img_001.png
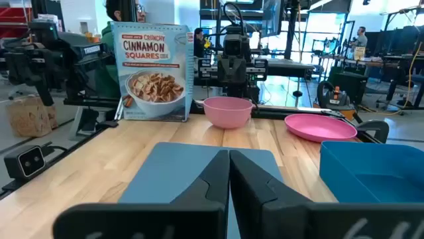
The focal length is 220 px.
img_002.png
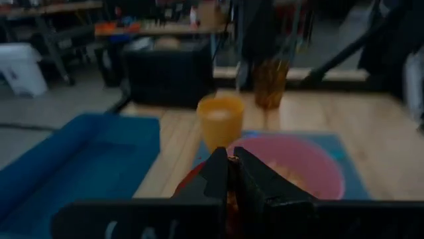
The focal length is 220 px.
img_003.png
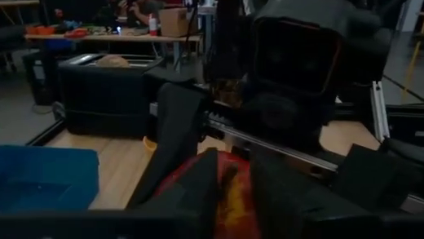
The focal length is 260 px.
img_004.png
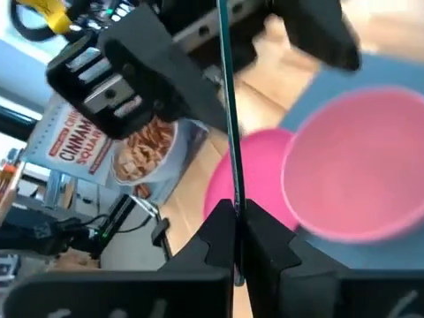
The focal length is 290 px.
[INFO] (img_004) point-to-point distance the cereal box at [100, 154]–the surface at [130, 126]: 36.7 centimetres
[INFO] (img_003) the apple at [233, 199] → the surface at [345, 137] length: 59.5 centimetres
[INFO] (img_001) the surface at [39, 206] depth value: 32.0 centimetres
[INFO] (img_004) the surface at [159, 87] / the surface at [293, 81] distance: 38.6 centimetres
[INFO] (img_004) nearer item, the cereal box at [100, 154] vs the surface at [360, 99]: The surface at [360, 99]
